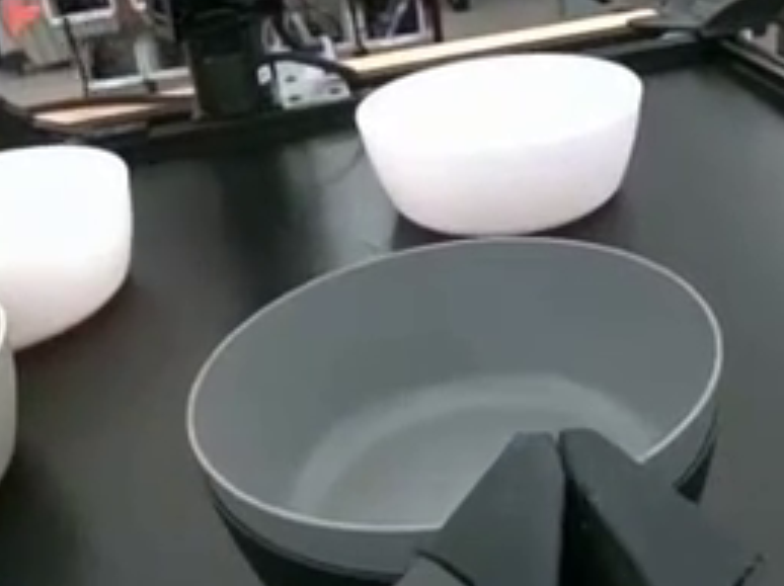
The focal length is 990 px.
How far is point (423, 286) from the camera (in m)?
0.36
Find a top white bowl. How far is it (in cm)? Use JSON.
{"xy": [551, 141], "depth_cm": 50.5}
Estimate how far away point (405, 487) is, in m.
0.34
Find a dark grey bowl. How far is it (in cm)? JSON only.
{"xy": [469, 341], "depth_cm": 36.5}
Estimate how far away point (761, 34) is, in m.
0.76
